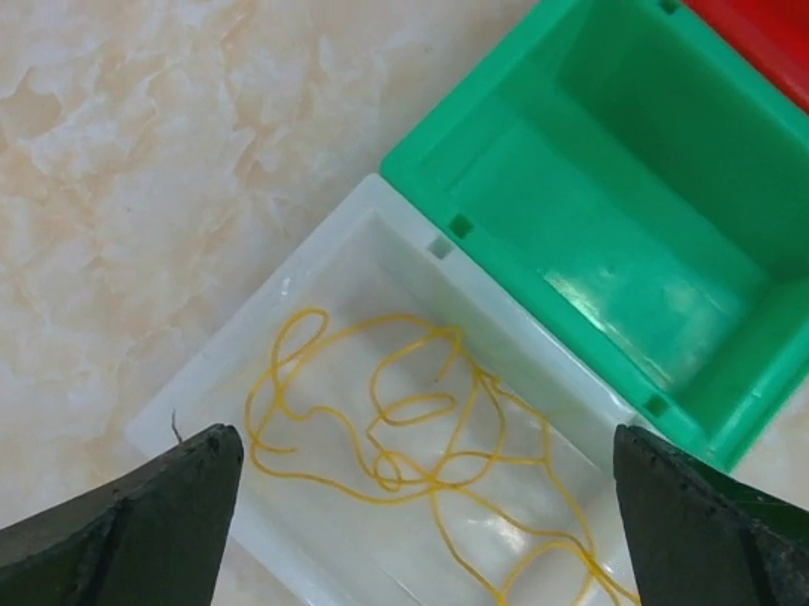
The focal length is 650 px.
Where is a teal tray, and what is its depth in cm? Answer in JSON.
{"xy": [631, 180], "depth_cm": 30.2}
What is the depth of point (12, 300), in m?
0.286
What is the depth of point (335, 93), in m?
0.301
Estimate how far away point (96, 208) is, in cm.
29.1
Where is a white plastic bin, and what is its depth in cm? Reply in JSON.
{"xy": [355, 554], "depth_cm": 28.2}
